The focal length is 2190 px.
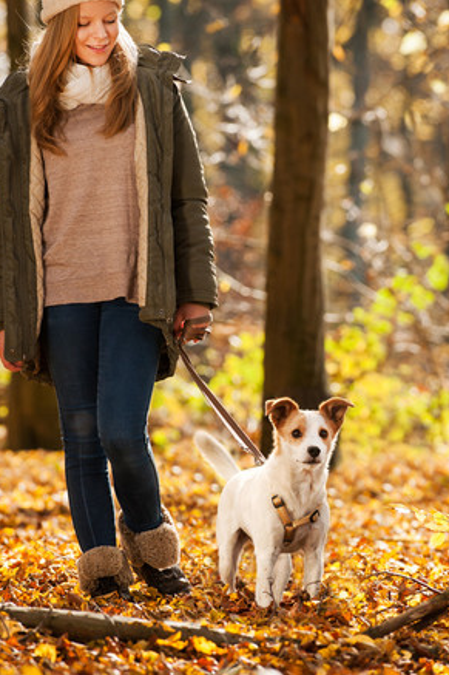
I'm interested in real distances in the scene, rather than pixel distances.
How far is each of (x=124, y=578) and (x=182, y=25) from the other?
42542mm

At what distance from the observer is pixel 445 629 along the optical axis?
8.13m

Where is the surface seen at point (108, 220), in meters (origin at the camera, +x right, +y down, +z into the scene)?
(-0.45, -0.45, 8.43)

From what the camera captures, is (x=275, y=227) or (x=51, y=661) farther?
(x=275, y=227)

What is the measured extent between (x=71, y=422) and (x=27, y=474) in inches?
363

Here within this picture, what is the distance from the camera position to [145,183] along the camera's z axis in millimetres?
8319

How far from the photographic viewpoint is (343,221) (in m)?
60.2

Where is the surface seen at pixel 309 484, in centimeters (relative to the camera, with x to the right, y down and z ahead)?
(35, 60, 891)

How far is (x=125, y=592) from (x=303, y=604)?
2.44 ft

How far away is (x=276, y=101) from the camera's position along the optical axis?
17.3m

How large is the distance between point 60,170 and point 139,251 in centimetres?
49

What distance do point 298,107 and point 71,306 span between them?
8.79m

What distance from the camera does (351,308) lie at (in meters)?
47.8

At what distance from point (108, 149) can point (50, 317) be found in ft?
2.27

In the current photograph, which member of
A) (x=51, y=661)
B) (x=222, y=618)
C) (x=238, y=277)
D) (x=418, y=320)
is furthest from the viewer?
(x=238, y=277)

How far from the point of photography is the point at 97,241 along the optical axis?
8.43 m

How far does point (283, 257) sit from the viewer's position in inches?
674

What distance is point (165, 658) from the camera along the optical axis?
6.72 metres

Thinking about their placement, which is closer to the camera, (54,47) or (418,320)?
(54,47)

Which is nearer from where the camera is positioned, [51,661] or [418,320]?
[51,661]

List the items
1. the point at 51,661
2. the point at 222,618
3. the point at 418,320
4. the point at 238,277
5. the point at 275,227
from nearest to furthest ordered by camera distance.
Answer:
the point at 51,661, the point at 222,618, the point at 275,227, the point at 418,320, the point at 238,277

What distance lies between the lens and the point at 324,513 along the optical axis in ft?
29.7

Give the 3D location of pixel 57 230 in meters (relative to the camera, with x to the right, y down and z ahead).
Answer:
(-0.65, -0.41, 8.50)
